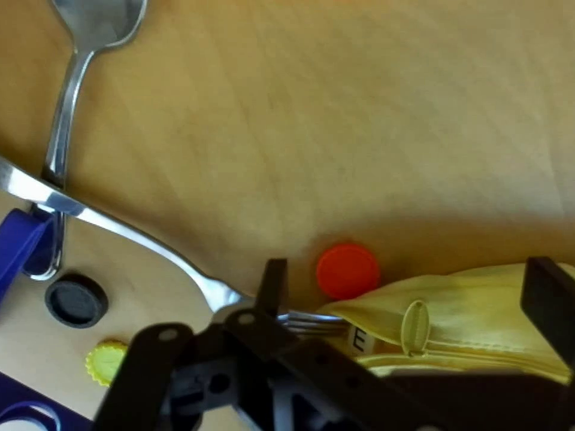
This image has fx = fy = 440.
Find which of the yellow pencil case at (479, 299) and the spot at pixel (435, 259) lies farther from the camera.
the spot at pixel (435, 259)
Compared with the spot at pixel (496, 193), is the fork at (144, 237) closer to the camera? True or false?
false
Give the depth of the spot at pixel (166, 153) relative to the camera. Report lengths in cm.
~21.4 centimetres
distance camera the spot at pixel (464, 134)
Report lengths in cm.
~18.7 centimetres
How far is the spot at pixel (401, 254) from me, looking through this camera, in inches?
~8.5 inches
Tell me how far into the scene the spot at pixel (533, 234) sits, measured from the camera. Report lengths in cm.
~19.9 centimetres
